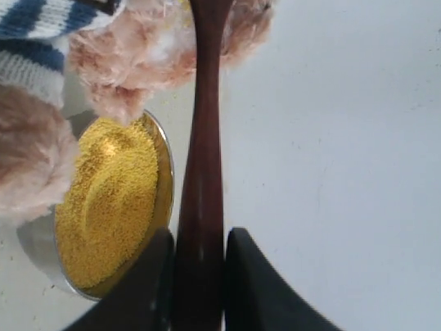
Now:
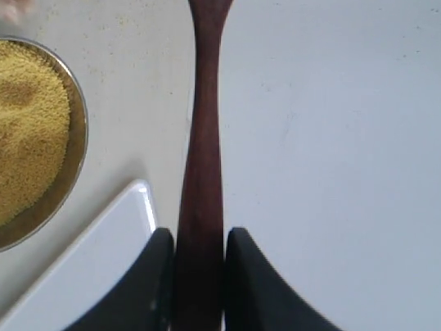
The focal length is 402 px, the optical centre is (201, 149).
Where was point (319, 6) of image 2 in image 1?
[336, 71]
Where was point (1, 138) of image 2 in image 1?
[109, 195]
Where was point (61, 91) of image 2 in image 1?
[153, 151]
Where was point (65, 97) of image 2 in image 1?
[155, 156]
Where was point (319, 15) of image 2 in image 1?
[337, 79]
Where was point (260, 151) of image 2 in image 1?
[296, 204]
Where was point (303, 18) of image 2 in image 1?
[322, 83]
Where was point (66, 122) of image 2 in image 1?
[155, 179]
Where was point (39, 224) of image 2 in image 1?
hidden
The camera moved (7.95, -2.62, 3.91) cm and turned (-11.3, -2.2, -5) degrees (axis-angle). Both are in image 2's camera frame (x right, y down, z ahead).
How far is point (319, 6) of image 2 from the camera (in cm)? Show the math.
Match in image 1: (336, 71)
Lens distortion: small
With the camera's turn undone = (336, 71) rotated by (11.3, 2.2, 5) degrees = (372, -3)
Disparity in x = 372 − 319 = 53 px
Pixels from centre = 372 − 201 = 171 px
Depth = (focal length × move right − pixels from centre × move ahead) ÷ disparity = (402 × 7.95 − 171 × 3.91) ÷ 53 = (3195.9 − 668.61) ÷ 53 = 2527.29 ÷ 53 = 47.7 cm
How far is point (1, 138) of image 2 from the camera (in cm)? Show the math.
Match in image 1: (109, 195)
Lens distortion: small
With the camera's turn undone = (109, 195) rotated by (11.3, 2.2, 5) degrees = (125, 108)
Disparity in x = 125 − 1 = 124 px
Pixels from centre = 125 − 201 = -76 px
Depth = (focal length × move right − pixels from centre × move ahead) ÷ disparity = (402 × 7.95 − (-76) × 3.91) ÷ 124 = (3195.9 − (-297.16)) ÷ 124 = 3493.06 ÷ 124 = 28.2 cm
